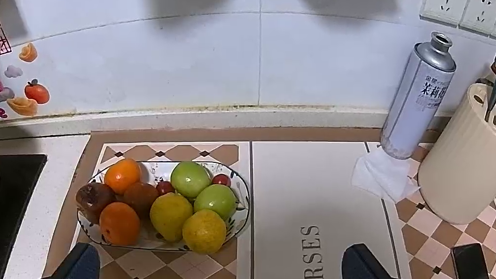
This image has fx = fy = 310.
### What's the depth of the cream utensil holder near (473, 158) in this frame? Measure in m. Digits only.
0.329

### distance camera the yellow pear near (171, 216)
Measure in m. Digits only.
0.406

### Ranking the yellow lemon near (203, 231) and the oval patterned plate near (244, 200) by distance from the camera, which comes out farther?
oval patterned plate

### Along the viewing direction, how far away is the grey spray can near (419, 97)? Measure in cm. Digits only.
40.4

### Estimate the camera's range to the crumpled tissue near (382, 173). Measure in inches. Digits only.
18.8

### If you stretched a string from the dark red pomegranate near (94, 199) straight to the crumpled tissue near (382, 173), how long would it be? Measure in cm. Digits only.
47.2

